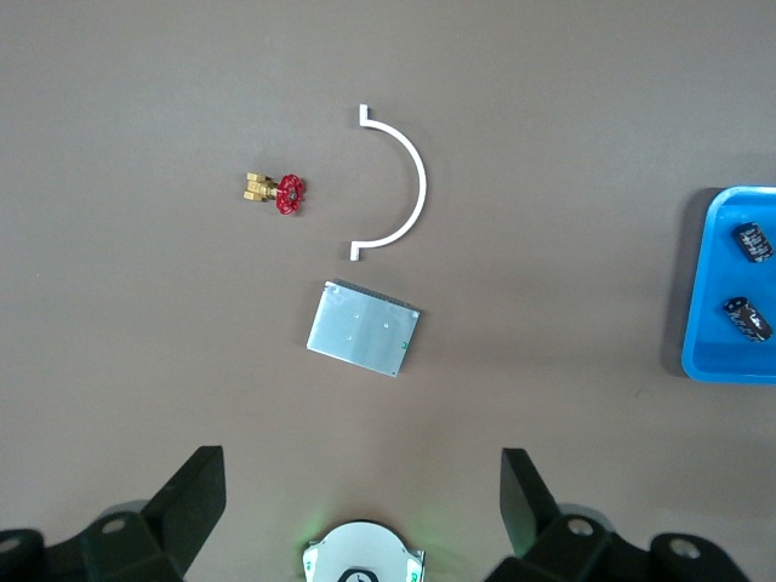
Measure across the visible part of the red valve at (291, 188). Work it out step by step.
Actual size ~ 4.7 cm
Endpoints: (291, 175), (291, 212)
Size in pixels = 212 - 175 = 37 px
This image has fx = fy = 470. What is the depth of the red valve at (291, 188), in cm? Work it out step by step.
Depth = focal length * actual size / size in pixels = 470 * 4.7 / 37 = 59.7 cm
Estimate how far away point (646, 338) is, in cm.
66.1
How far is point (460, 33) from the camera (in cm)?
58.3
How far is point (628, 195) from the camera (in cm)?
62.0
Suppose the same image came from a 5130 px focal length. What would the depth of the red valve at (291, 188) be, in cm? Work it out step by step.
Depth = focal length * actual size / size in pixels = 5130 * 4.7 / 37 = 651.6 cm
